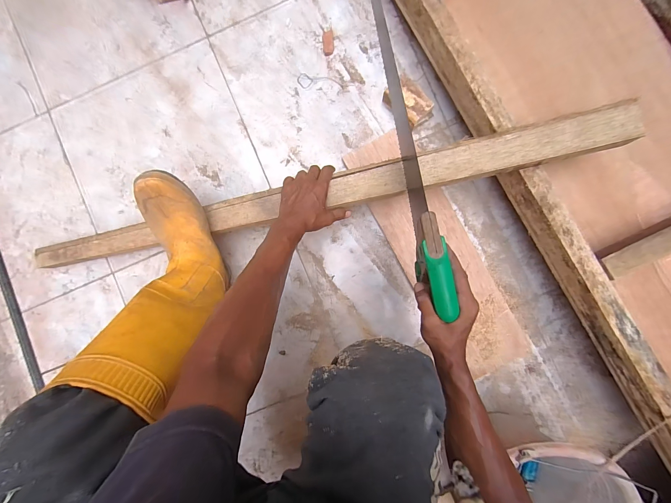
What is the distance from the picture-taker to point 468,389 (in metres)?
0.372

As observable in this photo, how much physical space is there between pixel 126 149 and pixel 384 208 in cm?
59.0

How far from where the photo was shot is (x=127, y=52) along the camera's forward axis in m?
0.646

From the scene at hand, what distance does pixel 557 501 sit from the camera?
51.6 centimetres

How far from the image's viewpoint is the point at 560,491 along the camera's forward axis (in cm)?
51.6

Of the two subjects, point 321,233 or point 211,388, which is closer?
point 211,388

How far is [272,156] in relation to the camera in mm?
621

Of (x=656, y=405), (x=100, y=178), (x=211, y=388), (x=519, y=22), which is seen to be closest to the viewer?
(x=211, y=388)

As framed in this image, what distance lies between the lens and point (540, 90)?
21.54 inches

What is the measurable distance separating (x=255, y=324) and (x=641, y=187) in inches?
27.32

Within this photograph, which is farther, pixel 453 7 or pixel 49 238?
pixel 49 238

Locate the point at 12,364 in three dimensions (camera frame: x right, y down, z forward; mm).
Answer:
(-748, 262, 659)

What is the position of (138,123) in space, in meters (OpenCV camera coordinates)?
(-0.442, -0.288, 0.640)

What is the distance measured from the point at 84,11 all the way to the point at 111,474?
3.082ft

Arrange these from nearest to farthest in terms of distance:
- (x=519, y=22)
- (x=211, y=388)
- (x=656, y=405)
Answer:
(x=211, y=388)
(x=656, y=405)
(x=519, y=22)

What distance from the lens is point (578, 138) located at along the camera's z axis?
0.432 meters

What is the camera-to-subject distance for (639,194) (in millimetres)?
505

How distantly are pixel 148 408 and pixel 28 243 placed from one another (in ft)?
2.151

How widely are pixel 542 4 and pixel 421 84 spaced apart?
0.851 feet

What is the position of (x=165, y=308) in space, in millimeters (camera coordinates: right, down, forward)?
(-222, 74, 373)

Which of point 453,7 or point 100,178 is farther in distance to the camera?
point 100,178

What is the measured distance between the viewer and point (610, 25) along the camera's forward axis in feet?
1.792

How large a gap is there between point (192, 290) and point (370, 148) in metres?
0.438
